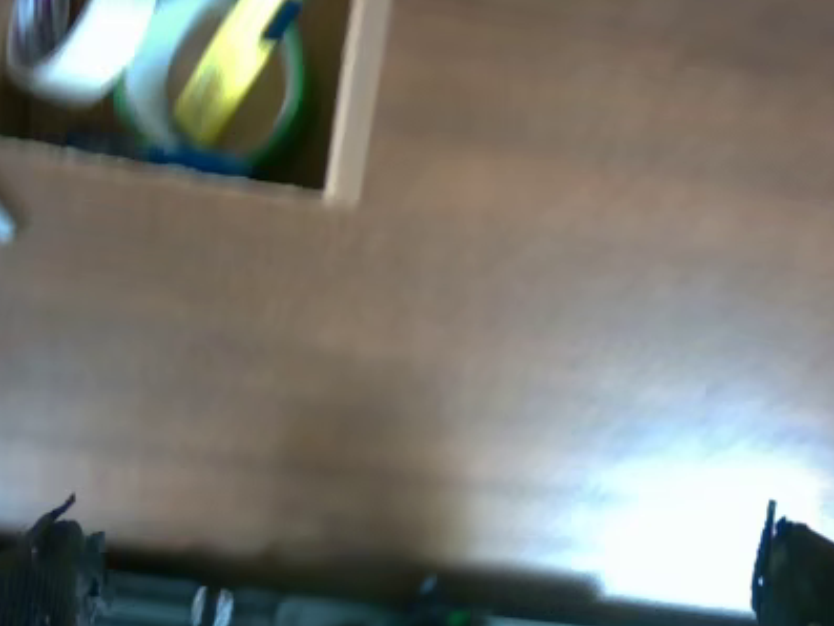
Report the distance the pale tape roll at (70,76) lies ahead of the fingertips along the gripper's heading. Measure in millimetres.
Approx. 263 mm.

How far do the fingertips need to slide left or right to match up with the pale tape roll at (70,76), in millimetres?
Probably 172 mm left.

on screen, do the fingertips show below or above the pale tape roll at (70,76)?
In the image, the fingertips are below the pale tape roll at (70,76).

